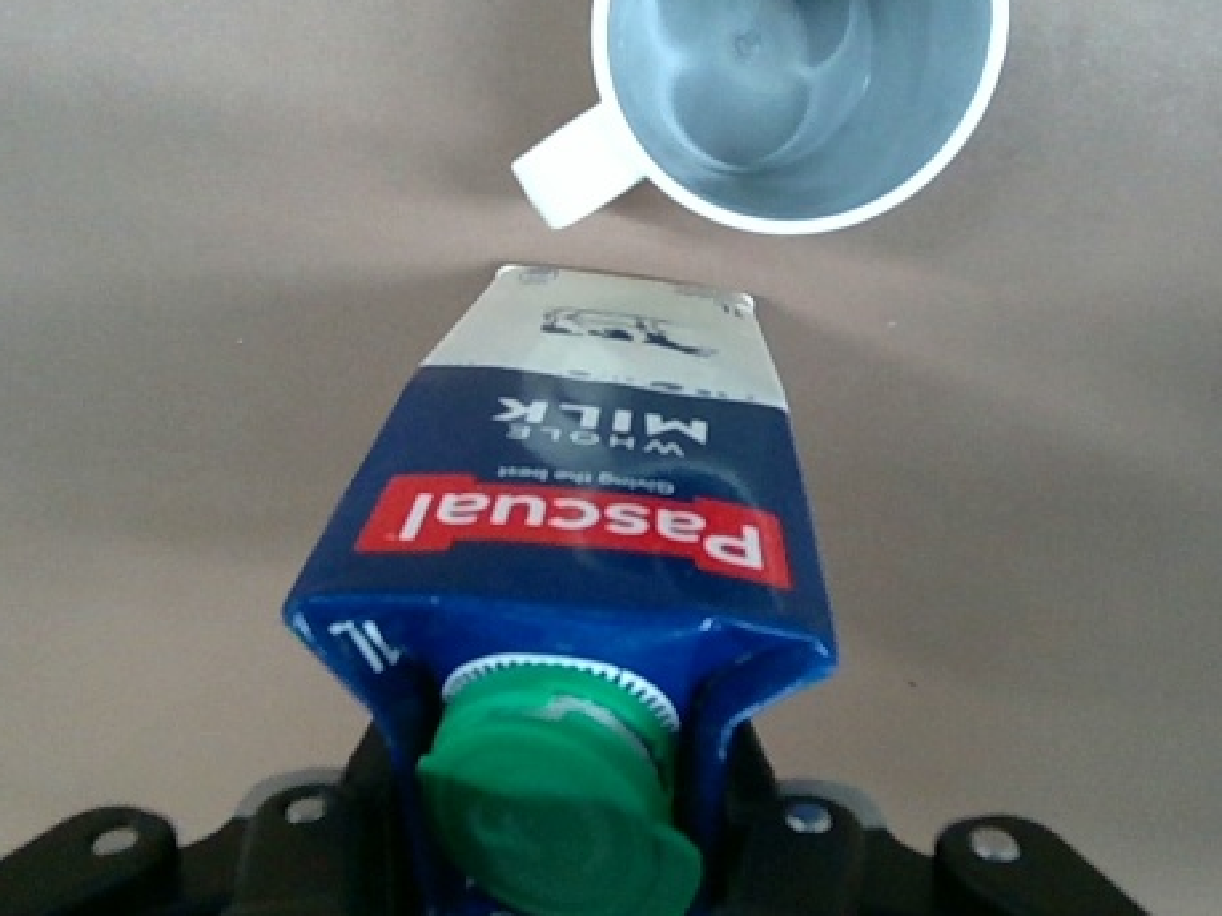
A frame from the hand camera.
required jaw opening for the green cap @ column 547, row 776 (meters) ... 0.034
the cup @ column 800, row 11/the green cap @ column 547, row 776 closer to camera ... green cap
